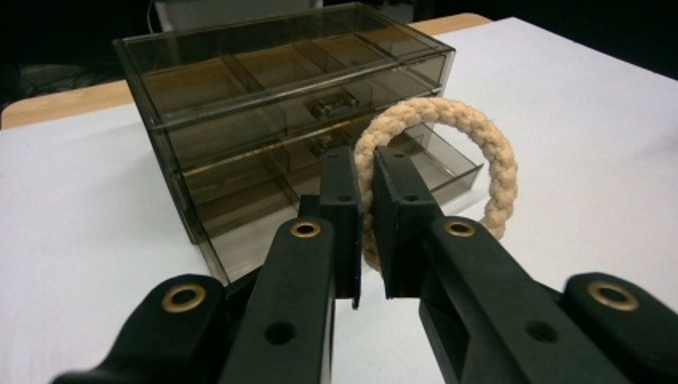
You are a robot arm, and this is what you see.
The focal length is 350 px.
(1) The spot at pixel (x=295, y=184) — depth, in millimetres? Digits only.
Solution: 276
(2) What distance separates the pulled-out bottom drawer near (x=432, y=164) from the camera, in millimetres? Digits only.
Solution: 337
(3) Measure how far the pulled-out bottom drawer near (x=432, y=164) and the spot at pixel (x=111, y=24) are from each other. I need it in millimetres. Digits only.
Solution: 1753
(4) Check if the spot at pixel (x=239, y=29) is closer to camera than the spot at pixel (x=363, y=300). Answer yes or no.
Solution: no
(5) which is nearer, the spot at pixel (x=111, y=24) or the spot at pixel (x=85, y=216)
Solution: spot at pixel (x=85, y=216)
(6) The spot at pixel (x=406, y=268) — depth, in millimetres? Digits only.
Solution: 85
